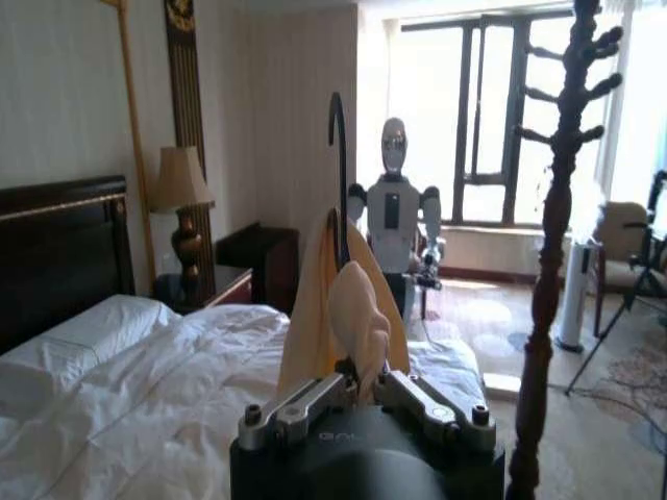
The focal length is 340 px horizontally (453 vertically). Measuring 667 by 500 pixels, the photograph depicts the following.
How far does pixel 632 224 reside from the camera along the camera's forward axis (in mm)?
3045

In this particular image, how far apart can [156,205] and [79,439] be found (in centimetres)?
147.9

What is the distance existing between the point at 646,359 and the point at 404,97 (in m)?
3.128

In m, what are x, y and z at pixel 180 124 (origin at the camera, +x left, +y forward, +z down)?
(1.222, 2.628, -0.766)

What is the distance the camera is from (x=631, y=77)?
3.494m

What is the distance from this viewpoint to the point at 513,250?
4.088 m

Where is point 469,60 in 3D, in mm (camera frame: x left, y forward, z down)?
(-1581, 4060, -1754)

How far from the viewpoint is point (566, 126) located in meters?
1.028

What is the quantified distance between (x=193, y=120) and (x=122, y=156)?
0.708 metres

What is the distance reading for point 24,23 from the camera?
164.0 centimetres

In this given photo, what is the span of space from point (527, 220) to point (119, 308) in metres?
4.215

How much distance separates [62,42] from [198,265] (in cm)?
134.4

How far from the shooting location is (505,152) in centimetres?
406.2

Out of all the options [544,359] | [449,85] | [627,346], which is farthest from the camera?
[449,85]

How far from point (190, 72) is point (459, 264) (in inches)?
133.65

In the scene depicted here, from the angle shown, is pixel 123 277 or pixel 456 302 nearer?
pixel 123 277

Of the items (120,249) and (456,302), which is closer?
(120,249)

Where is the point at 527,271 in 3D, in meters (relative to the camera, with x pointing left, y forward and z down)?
(-2.280, 4.056, 0.142)

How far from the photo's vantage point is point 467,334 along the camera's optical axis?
125.06 inches

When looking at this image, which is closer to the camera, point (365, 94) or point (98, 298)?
point (98, 298)

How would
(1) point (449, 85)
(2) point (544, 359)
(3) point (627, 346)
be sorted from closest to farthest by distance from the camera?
1. (2) point (544, 359)
2. (3) point (627, 346)
3. (1) point (449, 85)

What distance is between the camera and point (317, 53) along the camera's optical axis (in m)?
3.412

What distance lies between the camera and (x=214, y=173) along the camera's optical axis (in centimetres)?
308.2
